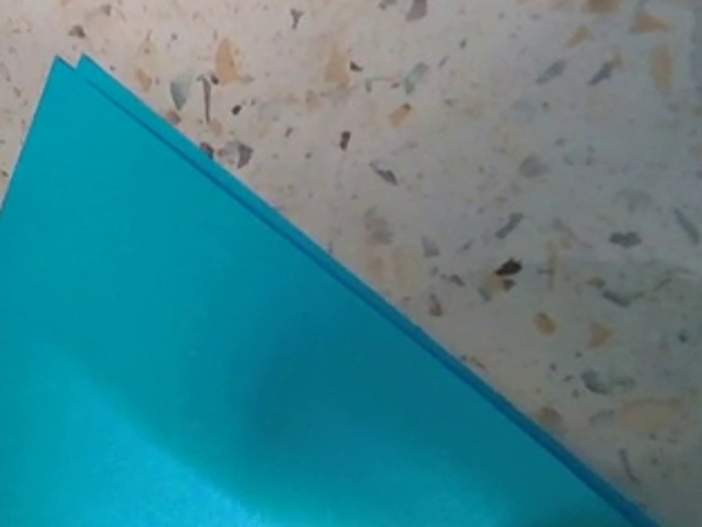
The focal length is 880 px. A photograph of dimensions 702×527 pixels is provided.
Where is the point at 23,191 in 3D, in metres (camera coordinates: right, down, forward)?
(-0.042, -0.009, 0.110)

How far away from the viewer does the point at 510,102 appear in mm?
82

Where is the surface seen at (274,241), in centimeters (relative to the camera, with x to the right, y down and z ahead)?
(-0.8, -0.2, 9.5)

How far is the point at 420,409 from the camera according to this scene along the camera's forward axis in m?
0.091

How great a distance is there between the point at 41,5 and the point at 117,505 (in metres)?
0.064

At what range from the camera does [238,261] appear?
0.319 ft

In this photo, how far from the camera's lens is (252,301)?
0.098 metres

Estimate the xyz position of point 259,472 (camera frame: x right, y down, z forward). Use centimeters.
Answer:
(-1.1, 2.4, 10.1)

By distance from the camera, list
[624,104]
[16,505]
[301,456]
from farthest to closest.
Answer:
[16,505]
[301,456]
[624,104]

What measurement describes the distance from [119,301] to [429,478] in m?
0.043

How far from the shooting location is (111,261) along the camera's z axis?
105 millimetres

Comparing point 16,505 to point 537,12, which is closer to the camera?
point 537,12

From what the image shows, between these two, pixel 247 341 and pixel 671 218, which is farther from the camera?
pixel 247 341

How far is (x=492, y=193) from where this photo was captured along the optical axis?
8.4 centimetres

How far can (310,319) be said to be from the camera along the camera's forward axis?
9.5 centimetres

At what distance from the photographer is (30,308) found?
0.371 ft

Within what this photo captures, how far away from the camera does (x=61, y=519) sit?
11.8cm

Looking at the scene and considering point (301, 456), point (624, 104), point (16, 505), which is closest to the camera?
point (624, 104)

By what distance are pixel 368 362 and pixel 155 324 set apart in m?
0.028

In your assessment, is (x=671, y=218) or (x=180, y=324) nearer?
(x=671, y=218)

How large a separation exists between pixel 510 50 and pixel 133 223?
4.7 cm
